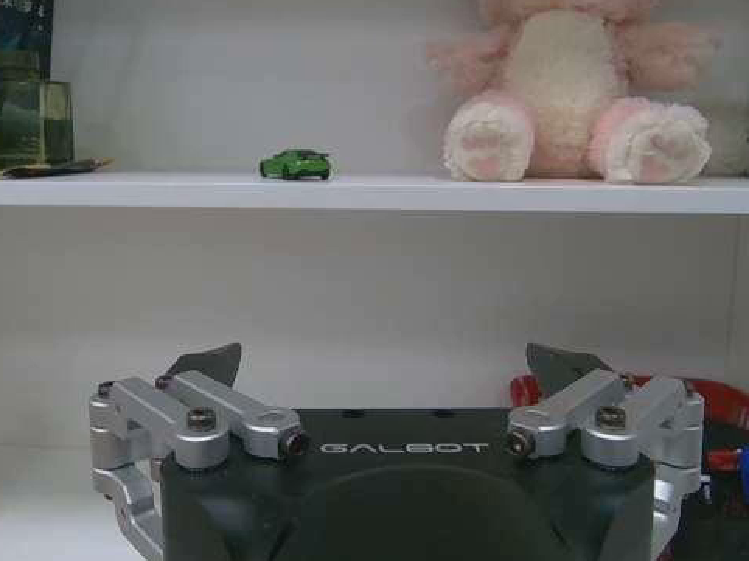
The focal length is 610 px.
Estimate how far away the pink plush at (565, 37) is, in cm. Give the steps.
Actual size ~ 20.3 cm
Opposite edges: (473, 36), (712, 41)
Size in the image = sqrt((712 - 473)**2 + (41 - 36)**2) = 239 px
Distance from the camera = focal length * actual size / size in the image = 610 * 20.3 / 239 = 51.8 cm
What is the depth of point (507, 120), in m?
0.470
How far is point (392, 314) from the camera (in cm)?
70.5
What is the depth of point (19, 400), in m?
0.747
